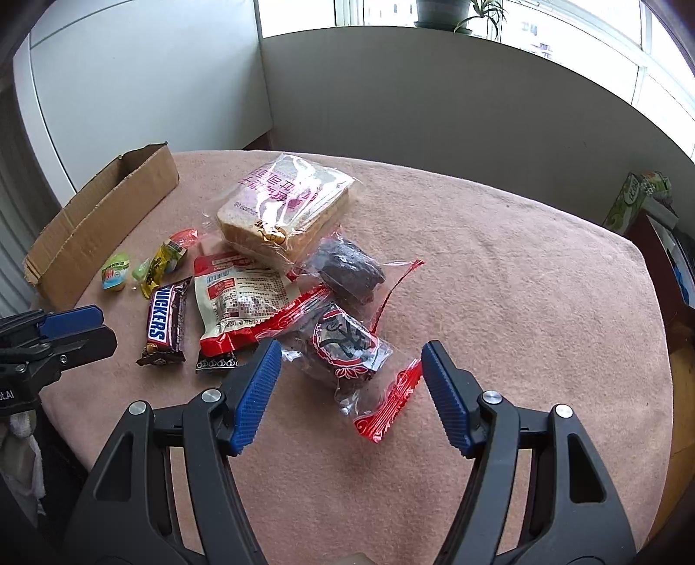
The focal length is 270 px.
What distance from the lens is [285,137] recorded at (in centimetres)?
77.1

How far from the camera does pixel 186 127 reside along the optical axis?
46.1 centimetres

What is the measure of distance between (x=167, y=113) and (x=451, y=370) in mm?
646

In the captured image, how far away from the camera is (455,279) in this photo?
18.4 centimetres

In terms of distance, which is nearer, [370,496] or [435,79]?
[370,496]

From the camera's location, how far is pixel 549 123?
441 mm

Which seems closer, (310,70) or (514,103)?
(514,103)

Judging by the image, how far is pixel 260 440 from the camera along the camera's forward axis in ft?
0.392

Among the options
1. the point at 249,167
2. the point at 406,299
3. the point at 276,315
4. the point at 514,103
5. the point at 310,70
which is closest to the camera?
the point at 276,315

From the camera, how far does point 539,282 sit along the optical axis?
0.177 metres

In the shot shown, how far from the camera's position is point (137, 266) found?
18.5cm

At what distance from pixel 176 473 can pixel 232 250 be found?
0.585ft

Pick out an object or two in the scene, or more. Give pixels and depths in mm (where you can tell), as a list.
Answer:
- green carton (639, 200)
- pink cloth (499, 283): 180 mm

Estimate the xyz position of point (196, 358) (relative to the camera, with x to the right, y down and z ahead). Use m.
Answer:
(-0.101, 0.056, 0.151)

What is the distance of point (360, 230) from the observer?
0.723 ft

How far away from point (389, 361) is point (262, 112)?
0.816 metres

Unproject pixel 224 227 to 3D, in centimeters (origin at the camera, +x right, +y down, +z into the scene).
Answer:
(-9.6, -3.6, 19.0)

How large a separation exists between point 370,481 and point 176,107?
0.682 meters
